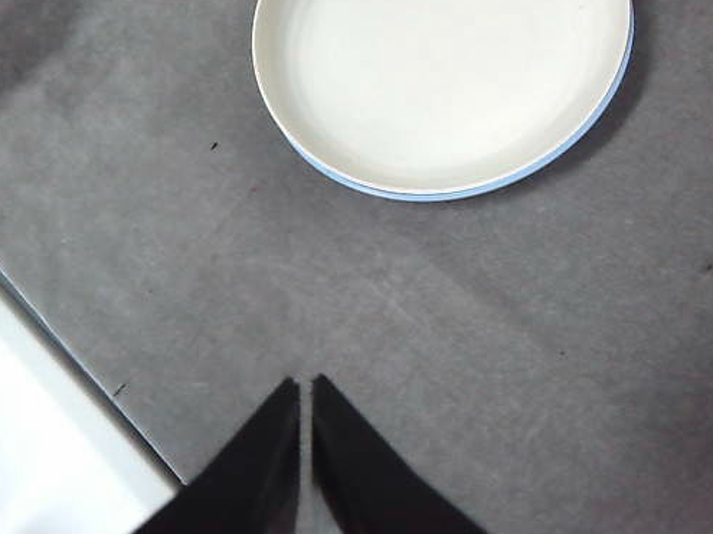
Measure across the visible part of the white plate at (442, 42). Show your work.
True size ~ 20.3 cm
Opposite edges: (252, 49), (628, 49)
Size in pixels = 628 - 252 = 376 px
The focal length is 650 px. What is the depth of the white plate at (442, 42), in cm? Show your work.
Distance = focal length * true size / size in pixels = 650 * 20.3 / 376 = 35.1 cm
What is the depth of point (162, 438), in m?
0.358
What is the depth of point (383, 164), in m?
0.362
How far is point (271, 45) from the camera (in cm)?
39.3
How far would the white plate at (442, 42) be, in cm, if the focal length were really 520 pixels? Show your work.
Distance = focal length * true size / size in pixels = 520 * 20.3 / 376 = 28.1 cm
